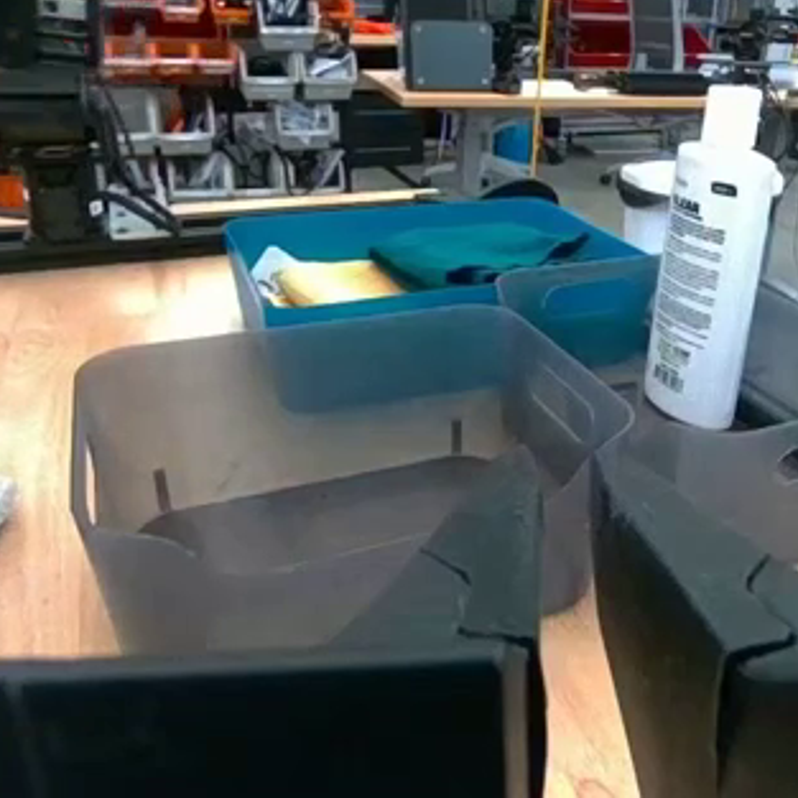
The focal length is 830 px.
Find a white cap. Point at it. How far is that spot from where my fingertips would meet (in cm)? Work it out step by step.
Where the fingertips would meet: at (576, 487), depth ≈ 10.9 cm
White cap: at (732, 100), depth ≈ 41.0 cm
Ahead = object depth − fingertip depth = 41.0 − 10.9 = 30.1 cm
Right of the fingertips ≈ 10.7 cm
Down from the fingertips ≈ -14.1 cm
Distance = √(ahead² + right² + down²) = √(30.1² + 10.7² + (-14.1)²) = 34.9 cm
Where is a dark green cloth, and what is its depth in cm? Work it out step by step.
Position in the image: (437, 258)
Edges: (379, 262), (582, 245)
Span in pixels = √((582 − 379)² + (262 − 245)²) = 204 px
Real span ≈ 14.2 cm
Depth = focal length × real span / span in pixels = 830 × 14.2 / 204 = 57.8 cm
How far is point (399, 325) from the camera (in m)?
0.391
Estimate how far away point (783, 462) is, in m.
0.349
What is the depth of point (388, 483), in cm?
40.6
